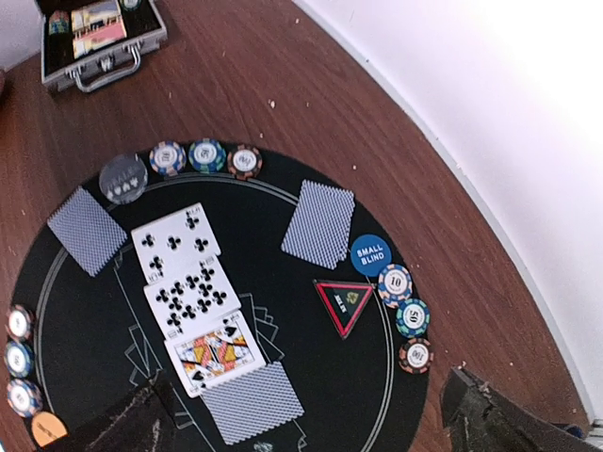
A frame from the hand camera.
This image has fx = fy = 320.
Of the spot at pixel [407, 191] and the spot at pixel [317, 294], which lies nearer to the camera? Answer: spot at pixel [317, 294]
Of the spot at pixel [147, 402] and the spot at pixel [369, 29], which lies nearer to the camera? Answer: spot at pixel [147, 402]
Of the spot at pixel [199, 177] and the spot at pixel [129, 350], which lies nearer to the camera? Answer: spot at pixel [129, 350]
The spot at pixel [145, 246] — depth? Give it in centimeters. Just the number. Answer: 31
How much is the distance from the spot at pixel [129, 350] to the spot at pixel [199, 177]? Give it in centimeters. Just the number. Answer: 20
